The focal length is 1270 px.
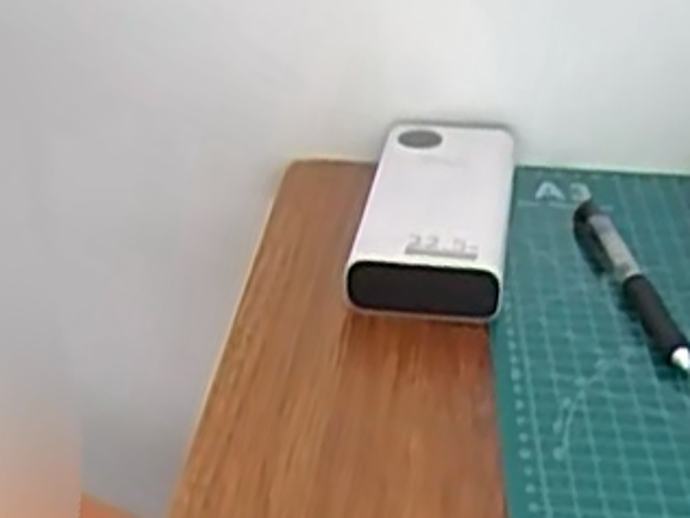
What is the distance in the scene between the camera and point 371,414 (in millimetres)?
500

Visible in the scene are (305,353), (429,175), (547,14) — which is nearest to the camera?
(305,353)

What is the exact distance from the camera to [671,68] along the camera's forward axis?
827 millimetres

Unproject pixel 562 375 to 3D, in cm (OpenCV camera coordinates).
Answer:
(8.6, 4.6, 51.6)

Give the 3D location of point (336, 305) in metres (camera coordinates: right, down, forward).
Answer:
(-0.004, 0.020, 0.557)

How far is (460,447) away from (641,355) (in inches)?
3.74

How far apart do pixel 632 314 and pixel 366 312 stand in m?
0.115

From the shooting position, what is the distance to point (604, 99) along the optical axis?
2.842 feet

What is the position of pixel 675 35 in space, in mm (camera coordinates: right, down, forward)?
(201, -136, 779)

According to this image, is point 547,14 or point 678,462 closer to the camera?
point 678,462

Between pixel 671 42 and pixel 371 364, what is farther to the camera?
pixel 671 42

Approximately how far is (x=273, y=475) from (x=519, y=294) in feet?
0.540

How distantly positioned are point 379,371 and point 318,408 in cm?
3.3

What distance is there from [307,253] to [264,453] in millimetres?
145

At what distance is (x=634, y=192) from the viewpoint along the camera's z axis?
67.4 centimetres

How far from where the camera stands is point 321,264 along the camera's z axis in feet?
1.940

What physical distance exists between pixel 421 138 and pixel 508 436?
214 mm

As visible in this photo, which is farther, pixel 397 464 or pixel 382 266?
pixel 382 266

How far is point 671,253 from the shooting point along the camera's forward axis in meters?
0.620

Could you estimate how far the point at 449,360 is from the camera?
52.8cm

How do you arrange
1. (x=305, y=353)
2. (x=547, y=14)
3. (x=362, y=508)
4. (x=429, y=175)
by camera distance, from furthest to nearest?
1. (x=547, y=14)
2. (x=429, y=175)
3. (x=305, y=353)
4. (x=362, y=508)

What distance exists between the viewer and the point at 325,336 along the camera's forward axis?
53.8cm

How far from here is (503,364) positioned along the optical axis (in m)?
0.525
